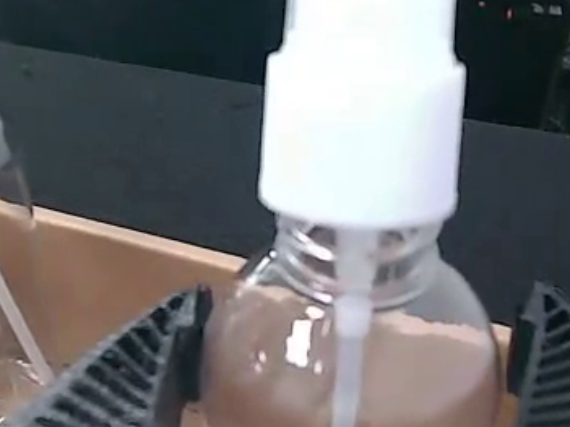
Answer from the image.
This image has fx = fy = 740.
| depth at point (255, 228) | 0.258 m |
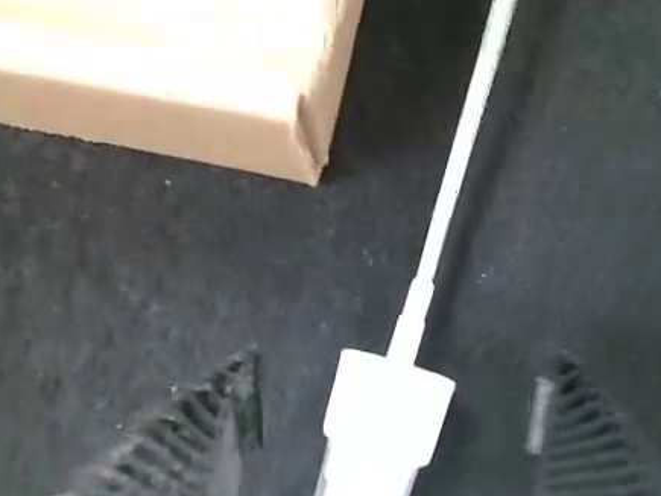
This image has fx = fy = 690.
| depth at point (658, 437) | 0.143 m |
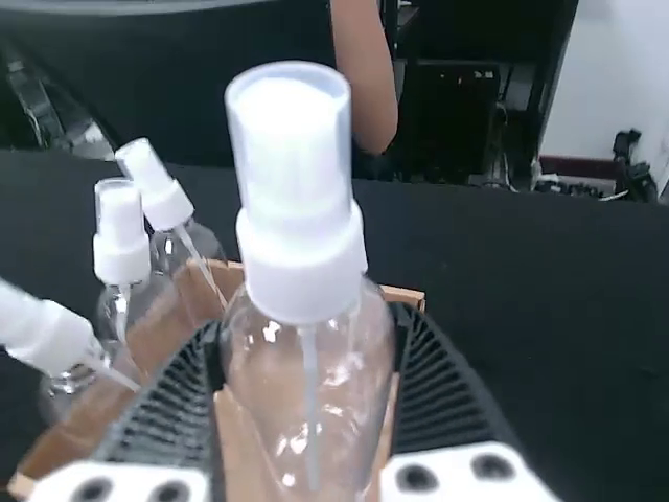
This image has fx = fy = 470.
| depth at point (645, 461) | 0.239 m |
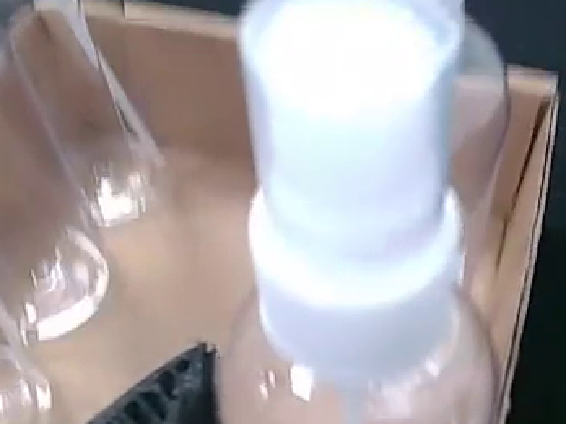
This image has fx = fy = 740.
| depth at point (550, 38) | 0.273 m |
